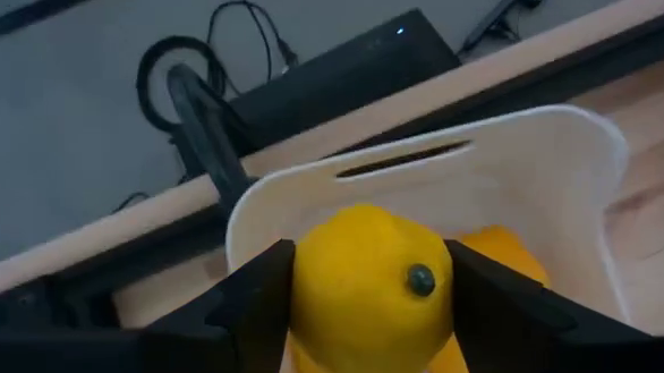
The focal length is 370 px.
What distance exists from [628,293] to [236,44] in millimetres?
1143

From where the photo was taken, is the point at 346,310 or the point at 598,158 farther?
the point at 598,158

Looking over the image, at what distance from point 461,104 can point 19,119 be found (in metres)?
1.41

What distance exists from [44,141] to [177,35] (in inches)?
20.20

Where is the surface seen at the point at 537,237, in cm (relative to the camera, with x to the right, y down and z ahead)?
(10.2, 2.5, 17.8)

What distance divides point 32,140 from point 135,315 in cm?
124.1

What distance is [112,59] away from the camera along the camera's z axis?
1.15m

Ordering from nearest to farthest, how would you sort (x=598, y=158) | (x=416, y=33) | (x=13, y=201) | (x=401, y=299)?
(x=401, y=299) < (x=598, y=158) < (x=416, y=33) < (x=13, y=201)

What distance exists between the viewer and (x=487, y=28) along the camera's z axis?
3.379ft

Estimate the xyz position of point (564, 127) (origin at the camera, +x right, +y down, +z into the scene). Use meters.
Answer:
(0.085, -0.022, 0.132)

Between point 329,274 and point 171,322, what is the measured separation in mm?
36

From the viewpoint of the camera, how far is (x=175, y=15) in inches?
45.36

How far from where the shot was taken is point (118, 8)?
3.841 feet

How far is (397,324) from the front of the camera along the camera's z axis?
8.1 cm

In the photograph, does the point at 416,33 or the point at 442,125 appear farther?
the point at 416,33

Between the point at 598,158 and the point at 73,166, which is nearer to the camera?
the point at 598,158

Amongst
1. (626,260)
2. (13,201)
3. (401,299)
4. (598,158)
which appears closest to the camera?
(401,299)

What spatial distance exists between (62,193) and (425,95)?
1243 mm

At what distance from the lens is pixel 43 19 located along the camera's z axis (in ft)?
3.89

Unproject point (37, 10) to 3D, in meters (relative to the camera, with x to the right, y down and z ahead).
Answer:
(-0.935, -0.558, 1.193)

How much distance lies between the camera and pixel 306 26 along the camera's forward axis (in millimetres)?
1115

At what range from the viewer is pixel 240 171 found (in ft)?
0.57

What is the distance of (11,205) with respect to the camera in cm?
110.3
